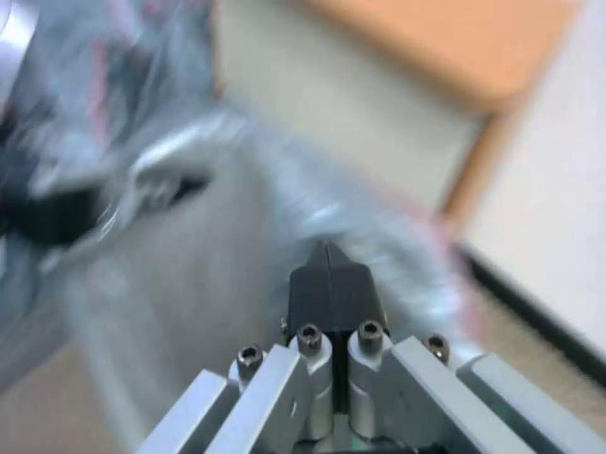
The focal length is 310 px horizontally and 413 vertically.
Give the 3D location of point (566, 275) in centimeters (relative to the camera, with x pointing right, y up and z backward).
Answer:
(53.5, -7.3, -62.1)

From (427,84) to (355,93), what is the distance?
0.254ft

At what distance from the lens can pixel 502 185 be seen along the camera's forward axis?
62.0cm

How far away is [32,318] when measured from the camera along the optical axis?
1.760 feet

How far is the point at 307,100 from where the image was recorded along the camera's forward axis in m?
0.381

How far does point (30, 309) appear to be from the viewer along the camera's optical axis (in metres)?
0.537

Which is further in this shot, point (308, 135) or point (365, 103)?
point (308, 135)

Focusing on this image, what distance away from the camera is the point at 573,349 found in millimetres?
678

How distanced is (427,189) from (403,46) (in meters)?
0.109

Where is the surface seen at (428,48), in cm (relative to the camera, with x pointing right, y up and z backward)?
(11.4, 12.3, -27.8)

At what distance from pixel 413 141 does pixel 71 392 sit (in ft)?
2.010

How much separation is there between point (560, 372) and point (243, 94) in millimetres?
798

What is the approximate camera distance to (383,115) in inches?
12.46

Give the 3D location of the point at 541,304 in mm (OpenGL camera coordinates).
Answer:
(531, -128, -681)

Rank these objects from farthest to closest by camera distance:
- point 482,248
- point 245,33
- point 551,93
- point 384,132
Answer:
point 482,248 > point 551,93 > point 245,33 > point 384,132

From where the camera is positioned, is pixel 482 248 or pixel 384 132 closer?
pixel 384 132

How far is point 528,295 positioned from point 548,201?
194 millimetres

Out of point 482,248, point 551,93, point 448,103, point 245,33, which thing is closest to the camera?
point 448,103

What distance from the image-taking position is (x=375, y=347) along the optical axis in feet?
0.293

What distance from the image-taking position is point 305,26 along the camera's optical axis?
334 millimetres

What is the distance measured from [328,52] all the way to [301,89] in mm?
61

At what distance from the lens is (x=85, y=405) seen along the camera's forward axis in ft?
1.690

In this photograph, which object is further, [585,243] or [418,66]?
[585,243]
